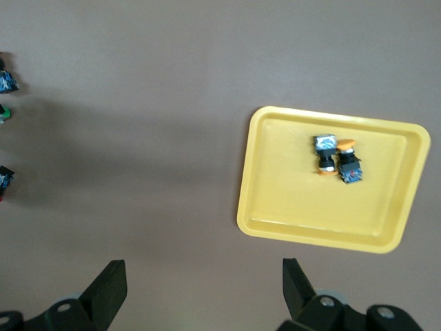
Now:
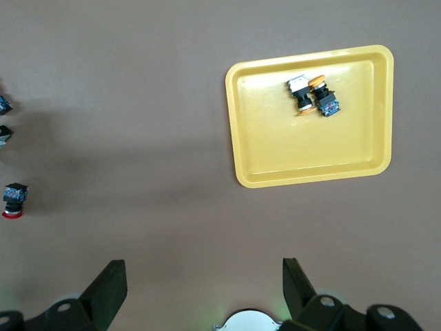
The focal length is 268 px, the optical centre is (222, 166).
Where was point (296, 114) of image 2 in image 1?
[314, 171]
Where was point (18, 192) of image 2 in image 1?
[2, 177]
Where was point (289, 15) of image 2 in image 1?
[334, 69]
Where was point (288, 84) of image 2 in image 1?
[314, 139]
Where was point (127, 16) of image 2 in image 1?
[164, 26]
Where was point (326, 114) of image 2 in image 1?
[345, 180]
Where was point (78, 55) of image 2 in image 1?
[102, 52]
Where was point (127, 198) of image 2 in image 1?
[116, 211]
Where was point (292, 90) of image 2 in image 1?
[317, 147]
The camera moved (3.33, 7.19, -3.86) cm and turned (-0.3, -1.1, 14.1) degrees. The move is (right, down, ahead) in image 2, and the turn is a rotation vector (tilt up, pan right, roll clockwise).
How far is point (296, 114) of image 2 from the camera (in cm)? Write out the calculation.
Match in image 1: (314, 171)
Lens distortion: small
Without the rotation = (314, 171) rotated by (0.3, 1.1, -14.1) degrees = (318, 146)
Shift in y = 146 − 114 = 32 px
Pixels from centre = 146 − 166 = -20 px
Depth = (focal length × move down − pixels from centre × move ahead) / shift = (268 × 7.19 − (-20) × (-3.86)) / 32 = (1926.92 − 77.2) / 32 = 1849.72 / 32 = 57.8 cm
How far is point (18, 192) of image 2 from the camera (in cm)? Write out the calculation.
Match in image 1: (2, 177)
Lens distortion: small
Without the rotation = (2, 177) rotated by (0.3, 1.1, -14.1) degrees = (20, 227)
Shift in y = 227 − 192 = 35 px
Pixels from centre = 227 − 166 = 61 px
Depth = (focal length × move down − pixels from centre × move ahead) / shift = (268 × 7.19 − 61 × (-3.86)) / 35 = (1926.92 − (-235.46)) / 35 = 2162.38 / 35 = 61.8 cm
